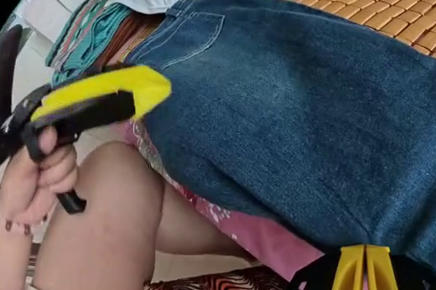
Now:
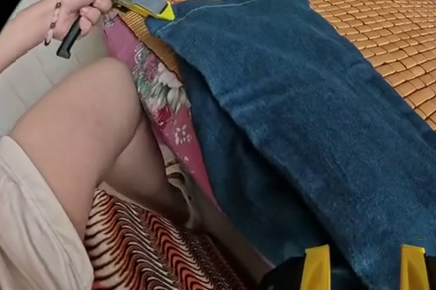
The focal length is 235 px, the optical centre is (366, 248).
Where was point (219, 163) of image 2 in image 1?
moved
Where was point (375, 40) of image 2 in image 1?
[399, 4]
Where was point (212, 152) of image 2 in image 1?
moved
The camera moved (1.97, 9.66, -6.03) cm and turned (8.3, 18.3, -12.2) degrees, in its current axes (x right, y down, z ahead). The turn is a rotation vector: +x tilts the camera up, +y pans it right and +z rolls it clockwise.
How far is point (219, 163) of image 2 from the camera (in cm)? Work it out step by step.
In image 1: it moved, so can't triangulate
Depth by eye ≈ 22.1 cm
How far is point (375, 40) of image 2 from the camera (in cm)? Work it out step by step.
In image 1: (399, 4)
Lens distortion: too large to triangulate
Depth by eye ≈ 37.1 cm
